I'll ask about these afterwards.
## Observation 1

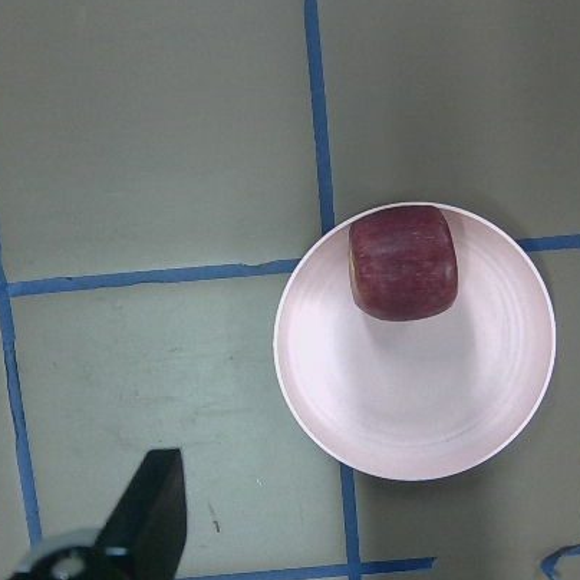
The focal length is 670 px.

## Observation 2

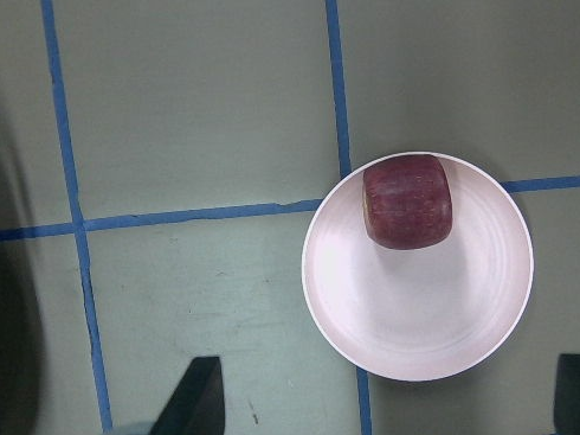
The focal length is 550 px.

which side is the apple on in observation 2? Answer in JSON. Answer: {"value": "right"}
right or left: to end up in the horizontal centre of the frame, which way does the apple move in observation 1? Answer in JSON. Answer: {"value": "left"}
